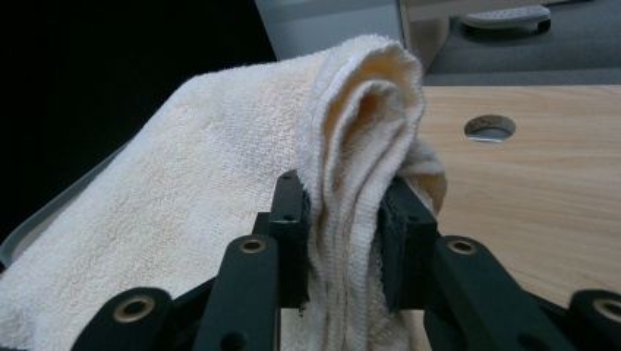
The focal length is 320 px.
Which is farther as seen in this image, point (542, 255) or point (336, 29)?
point (336, 29)

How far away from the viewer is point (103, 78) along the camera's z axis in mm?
1101

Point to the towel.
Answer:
[221,192]

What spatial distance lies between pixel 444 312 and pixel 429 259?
1.1 cm

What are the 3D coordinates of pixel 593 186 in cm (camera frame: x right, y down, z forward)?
(23.0, 0.9, 25.6)

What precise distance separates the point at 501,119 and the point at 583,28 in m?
1.55

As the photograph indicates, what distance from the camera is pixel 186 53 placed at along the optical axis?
1.32 m

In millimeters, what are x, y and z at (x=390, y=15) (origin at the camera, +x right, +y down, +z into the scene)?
(332, -661, 1308)

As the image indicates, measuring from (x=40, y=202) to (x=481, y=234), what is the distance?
1246mm

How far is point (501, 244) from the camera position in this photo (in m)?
0.25

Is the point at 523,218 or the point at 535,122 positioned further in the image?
the point at 535,122

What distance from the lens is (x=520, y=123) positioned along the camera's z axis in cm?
33.3

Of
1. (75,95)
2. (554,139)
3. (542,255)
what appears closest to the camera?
(542,255)

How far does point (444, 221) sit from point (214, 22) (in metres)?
1.43

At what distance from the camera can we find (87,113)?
42.12 inches

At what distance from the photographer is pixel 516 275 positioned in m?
0.23

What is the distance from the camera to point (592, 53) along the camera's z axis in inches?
49.32

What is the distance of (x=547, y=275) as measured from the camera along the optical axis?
221 millimetres
